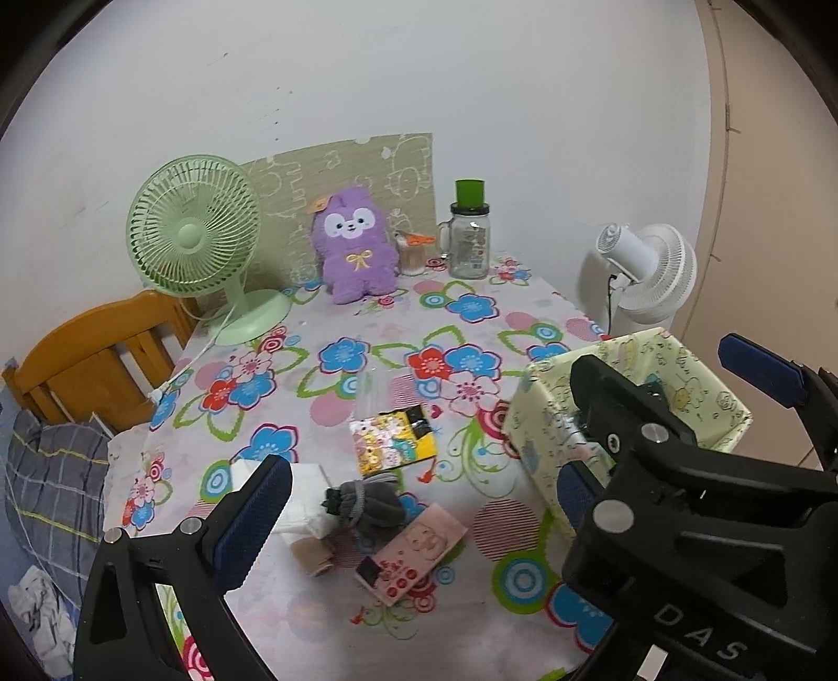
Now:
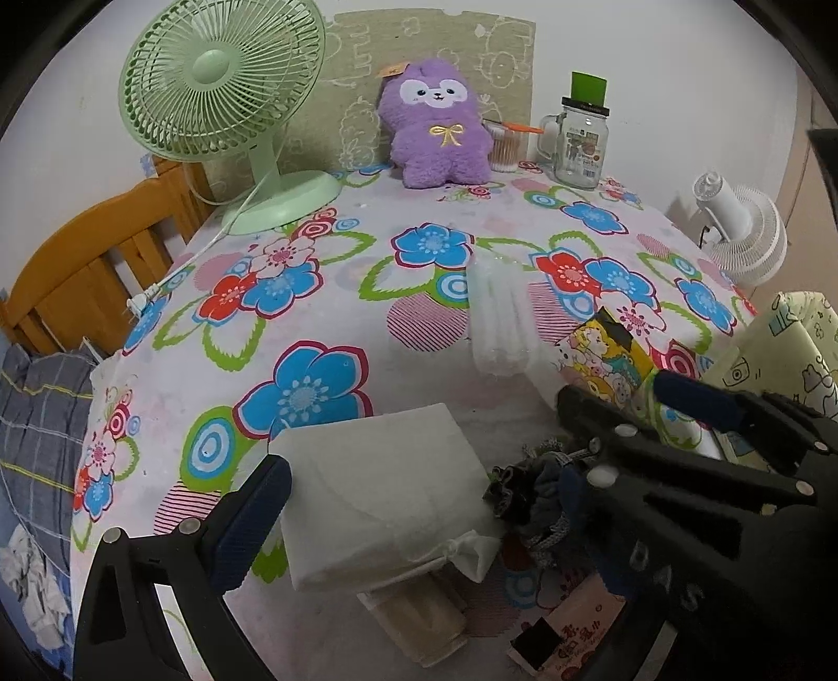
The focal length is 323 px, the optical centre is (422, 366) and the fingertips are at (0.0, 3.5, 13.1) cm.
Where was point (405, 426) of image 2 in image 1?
[299, 470]
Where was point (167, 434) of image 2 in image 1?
[189, 477]
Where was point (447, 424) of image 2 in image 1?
[315, 469]
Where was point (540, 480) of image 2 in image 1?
[342, 493]
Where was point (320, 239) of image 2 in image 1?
[275, 353]
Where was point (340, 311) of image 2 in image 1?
[285, 405]
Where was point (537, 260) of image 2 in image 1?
[409, 358]
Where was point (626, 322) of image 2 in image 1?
[462, 394]
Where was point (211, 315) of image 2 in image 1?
[211, 407]
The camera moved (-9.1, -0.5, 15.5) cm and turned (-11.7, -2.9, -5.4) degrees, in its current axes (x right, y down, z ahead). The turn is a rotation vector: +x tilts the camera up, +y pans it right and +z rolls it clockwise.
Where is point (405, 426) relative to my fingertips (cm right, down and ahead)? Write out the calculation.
Match in image 1: (299, 470)
Lens distortion: too large to triangulate
Estimated depth ≈ 13.8 cm
Right of the camera = (x - centre x) · depth / focal length = (405 - 422) · 13.8 / 323 = -0.7 cm
Down from the camera = (y - centre y) · depth / focal length = (426 - 366) · 13.8 / 323 = 2.6 cm
From the fingertips = (right, down, depth) - fingertips = (-0.7, 2.6, 13.8) - (0.0, 3.5, 13.1) = (-0.7, -0.9, 0.7) cm
Is that point where the fingertips would close? maybe
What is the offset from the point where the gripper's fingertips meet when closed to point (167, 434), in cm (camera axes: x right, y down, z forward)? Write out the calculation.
Match in image 1: (189, 477)
Lens distortion: too large to triangulate
Estimated depth ≈ 16.1 cm
Right of the camera ≈ -16.9 cm
Down from the camera ≈ 4.5 cm
From the fingertips = (right, down, depth) - fingertips = (-16.9, 4.5, 16.1) - (0.0, 3.5, 13.1) = (-16.9, 1.0, 3.0) cm
Is that point where the fingertips would close? no
